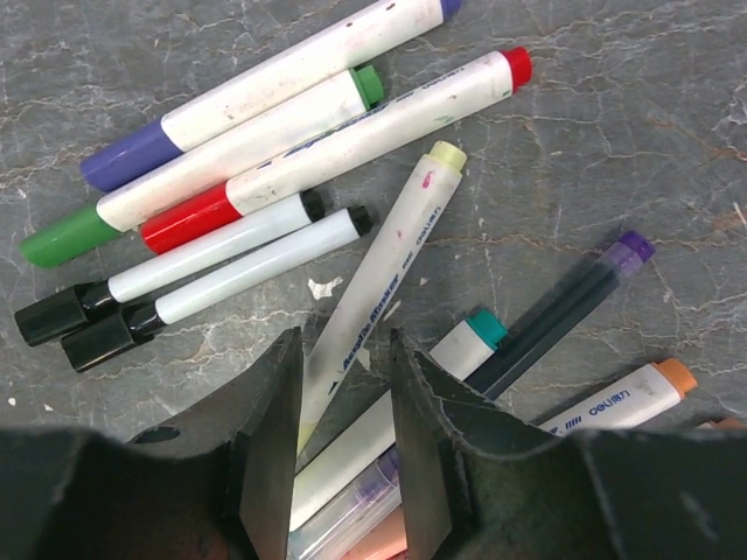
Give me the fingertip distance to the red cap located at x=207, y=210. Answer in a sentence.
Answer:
The red cap located at x=207, y=210 is located 56 mm from the end effector's fingertips.
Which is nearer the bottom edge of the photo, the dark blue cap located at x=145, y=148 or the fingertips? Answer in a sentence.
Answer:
The fingertips are closer to the bottom edge than the dark blue cap located at x=145, y=148.
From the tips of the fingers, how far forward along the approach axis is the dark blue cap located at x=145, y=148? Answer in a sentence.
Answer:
Ignoring sideways offset, the dark blue cap located at x=145, y=148 is ahead of the fingertips along the gripper's axis by 45 mm.
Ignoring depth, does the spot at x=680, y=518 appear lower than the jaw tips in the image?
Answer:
Yes.
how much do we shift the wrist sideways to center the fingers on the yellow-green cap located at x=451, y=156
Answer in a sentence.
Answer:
The left-right offset of the yellow-green cap located at x=451, y=156 with respect to the end effector is 30 mm to the right.
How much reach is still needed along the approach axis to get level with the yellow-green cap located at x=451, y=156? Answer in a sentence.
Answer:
In the pointing direction, the distance still to close between the jaws and the yellow-green cap located at x=451, y=156 is 36 mm.
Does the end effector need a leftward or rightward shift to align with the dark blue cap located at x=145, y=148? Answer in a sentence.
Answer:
From the hand's current position, the dark blue cap located at x=145, y=148 is to the left.
